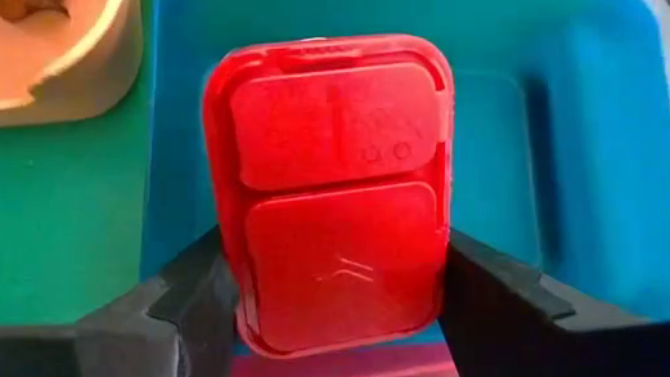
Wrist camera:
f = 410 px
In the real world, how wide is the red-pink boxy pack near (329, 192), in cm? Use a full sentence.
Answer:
A gripper closing on the red-pink boxy pack near (329, 192) needs an opening of about 4.6 centimeters.
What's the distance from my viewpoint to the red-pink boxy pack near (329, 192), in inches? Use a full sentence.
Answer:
Relative to the camera, the red-pink boxy pack near (329, 192) sits at a depth of 3.1 inches.
